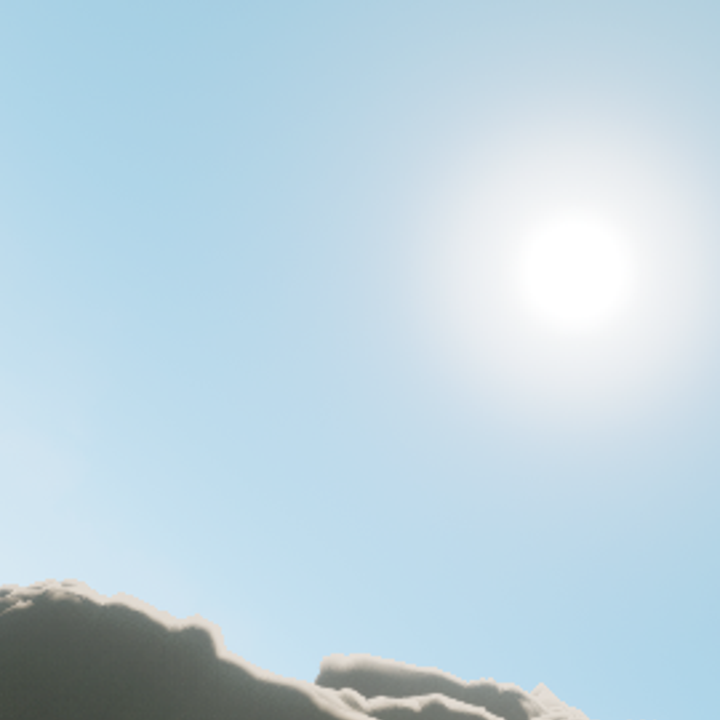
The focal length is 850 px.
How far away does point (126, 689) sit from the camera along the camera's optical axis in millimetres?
50636

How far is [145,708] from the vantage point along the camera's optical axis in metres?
50.3

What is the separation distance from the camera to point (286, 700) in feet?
160

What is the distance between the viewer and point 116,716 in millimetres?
49809

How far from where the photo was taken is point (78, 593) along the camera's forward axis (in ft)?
183

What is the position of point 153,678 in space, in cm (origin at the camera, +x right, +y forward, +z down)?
(-1049, 5141, 1782)

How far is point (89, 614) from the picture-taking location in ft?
178

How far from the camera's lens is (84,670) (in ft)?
168

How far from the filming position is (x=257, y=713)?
4905 centimetres

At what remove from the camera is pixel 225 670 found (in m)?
51.0

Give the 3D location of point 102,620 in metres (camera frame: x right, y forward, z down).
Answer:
(-13.66, 53.82, 15.03)

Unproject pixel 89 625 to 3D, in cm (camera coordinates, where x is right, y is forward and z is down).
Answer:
(-1423, 5335, 1515)
